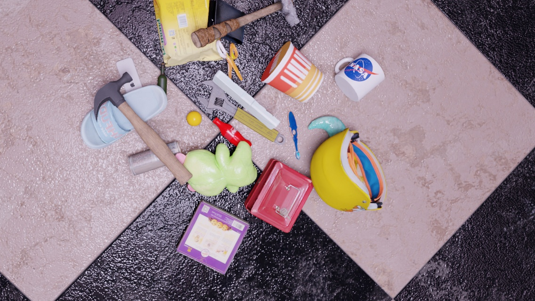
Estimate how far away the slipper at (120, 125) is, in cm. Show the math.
Edges: (82, 139), (164, 91)
Real span parallel to the image plane ≈ 24.1 cm
Span in the image = √((164 − 82)² + (139 − 91)²) = 95 px
Focal length ≈ 430 px
Depth = focal length × real span / span in the image = 430 × 24.1 / 95 = 109.1 cm
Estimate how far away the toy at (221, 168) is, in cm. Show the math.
Edges: (187, 186), (256, 169)
Real span parallel to the image plane ≈ 18.2 cm
Span in the image = √((256 − 187)² + (186 − 169)²) = 71 px
Depth = focal length × real span / span in the image = 430 × 18.2 / 71 = 110.2 cm
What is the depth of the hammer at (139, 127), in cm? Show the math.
Edges: (118, 80), (183, 184)
Real span parallel to the image plane ≈ 30.0 cm
Span in the image = √((183 − 118)² + (184 − 80)²) = 123 px
Depth = focal length × real span / span in the image = 430 × 30.0 / 123 = 104.9 cm
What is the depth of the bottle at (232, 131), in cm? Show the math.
Edges: (216, 117), (249, 145)
Real span parallel to the image plane ≈ 11.6 cm
Span in the image = √((249 − 216)² + (145 − 117)²) = 43 px
Depth = focal length × real span / span in the image = 430 × 11.6 / 43 = 116.0 cm
